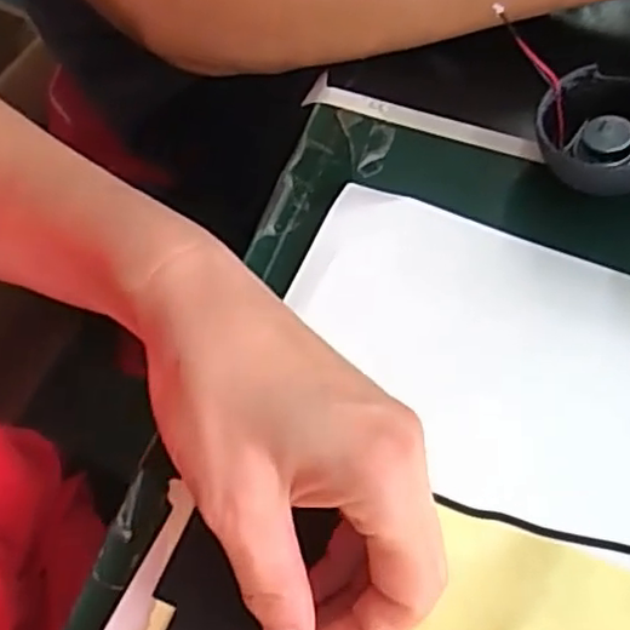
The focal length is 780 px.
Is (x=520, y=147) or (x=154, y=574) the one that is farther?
(x=520, y=147)

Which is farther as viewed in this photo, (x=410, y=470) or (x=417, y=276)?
(x=417, y=276)

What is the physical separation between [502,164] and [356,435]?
195mm

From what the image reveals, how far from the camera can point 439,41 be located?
38.7 cm

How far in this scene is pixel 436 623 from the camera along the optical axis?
27.6 cm

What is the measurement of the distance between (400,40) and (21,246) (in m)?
0.204

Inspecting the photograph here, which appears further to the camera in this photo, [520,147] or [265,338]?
[520,147]

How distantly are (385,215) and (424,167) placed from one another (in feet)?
0.114

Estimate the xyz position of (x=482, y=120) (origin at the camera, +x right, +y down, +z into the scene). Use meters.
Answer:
(0.081, -0.094, 0.375)

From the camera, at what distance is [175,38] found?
0.373m

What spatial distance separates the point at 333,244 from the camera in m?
0.346

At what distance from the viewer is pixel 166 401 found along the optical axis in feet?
0.778

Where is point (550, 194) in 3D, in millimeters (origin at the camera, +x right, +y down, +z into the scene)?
(109, -56, 357)

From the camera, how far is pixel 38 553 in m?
0.363

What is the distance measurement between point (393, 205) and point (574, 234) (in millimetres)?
81

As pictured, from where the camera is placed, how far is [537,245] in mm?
342

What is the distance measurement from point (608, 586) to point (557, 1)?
26.1 centimetres

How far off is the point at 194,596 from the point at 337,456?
0.095 m

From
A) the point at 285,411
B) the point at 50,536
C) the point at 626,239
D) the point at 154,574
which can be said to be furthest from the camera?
the point at 50,536

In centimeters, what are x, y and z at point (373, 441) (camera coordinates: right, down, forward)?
(1.7, 3.6, 22.5)

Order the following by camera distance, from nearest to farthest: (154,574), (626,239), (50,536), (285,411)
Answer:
(285,411) → (154,574) → (626,239) → (50,536)

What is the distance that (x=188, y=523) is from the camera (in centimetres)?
28.7

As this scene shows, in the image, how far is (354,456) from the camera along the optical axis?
22.2 centimetres
